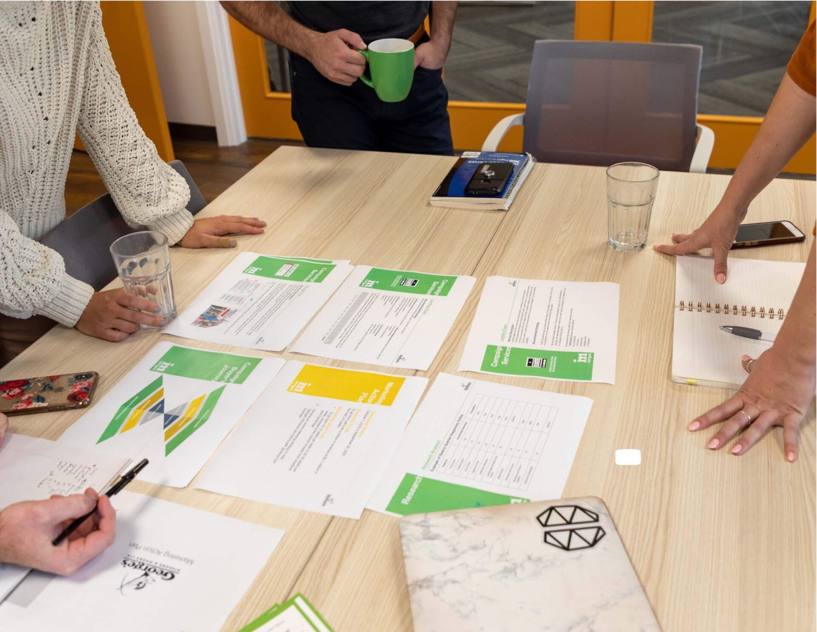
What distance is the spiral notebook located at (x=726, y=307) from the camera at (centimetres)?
about 169 centimetres
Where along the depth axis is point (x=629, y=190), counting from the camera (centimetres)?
about 183 centimetres
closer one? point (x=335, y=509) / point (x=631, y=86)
point (x=335, y=509)
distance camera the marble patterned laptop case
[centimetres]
about 128 centimetres
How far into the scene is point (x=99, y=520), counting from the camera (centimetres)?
about 136 centimetres
